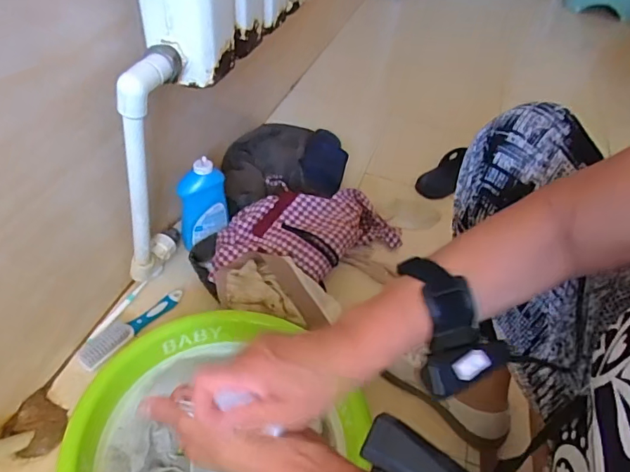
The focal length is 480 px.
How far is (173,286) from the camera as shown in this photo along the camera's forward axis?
0.85 m

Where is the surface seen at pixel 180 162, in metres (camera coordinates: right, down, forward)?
(-0.284, -0.155, 1.007)

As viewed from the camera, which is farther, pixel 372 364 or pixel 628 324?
pixel 372 364

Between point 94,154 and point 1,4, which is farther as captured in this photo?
point 94,154

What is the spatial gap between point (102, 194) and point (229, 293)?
0.23m

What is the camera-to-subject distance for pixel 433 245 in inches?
39.45

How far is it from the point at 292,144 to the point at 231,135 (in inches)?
5.70

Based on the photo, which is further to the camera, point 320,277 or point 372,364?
point 320,277

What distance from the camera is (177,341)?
657mm

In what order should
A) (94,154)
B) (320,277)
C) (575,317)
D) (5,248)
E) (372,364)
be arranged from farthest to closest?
(320,277)
(94,154)
(5,248)
(575,317)
(372,364)

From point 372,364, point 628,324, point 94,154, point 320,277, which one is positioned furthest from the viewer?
point 320,277

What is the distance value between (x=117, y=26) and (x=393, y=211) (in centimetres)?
62.7

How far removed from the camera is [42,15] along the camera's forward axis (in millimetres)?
508

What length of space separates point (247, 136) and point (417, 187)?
15.78 inches

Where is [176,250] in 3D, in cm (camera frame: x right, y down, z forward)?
(-24.8, 2.6, 85.7)

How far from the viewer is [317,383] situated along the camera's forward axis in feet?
1.11

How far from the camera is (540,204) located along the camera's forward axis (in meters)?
0.38

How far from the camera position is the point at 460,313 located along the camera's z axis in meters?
0.37

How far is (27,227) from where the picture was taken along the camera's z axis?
577 mm

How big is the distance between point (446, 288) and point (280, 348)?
0.13 meters

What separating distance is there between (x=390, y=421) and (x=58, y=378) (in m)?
0.56

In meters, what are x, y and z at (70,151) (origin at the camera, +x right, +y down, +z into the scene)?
(-0.302, -0.105, 0.587)

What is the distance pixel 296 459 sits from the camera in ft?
1.12
